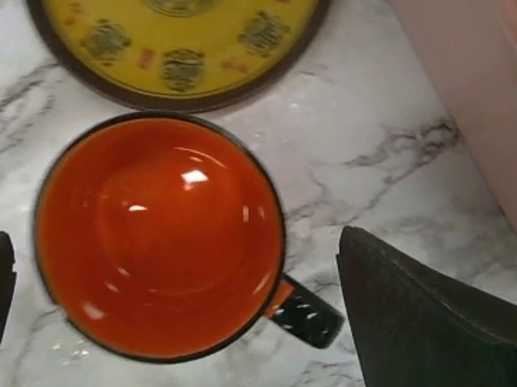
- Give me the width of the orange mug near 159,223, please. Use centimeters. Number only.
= 8.3
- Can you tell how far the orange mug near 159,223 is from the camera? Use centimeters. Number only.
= 27.4
